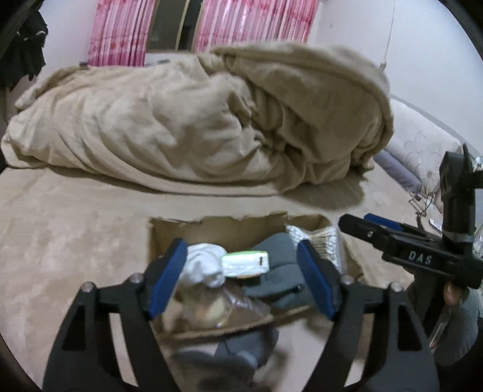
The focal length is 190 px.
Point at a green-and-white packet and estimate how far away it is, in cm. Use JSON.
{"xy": [244, 262], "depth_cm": 16.9}
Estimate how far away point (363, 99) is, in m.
0.236
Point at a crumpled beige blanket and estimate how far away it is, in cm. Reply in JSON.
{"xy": [211, 120], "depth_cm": 28.2}
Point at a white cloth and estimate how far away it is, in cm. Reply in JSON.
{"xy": [205, 265], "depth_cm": 14.8}
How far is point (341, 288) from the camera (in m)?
0.069
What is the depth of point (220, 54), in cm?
36.4
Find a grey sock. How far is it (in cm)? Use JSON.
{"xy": [281, 271], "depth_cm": 18.5}
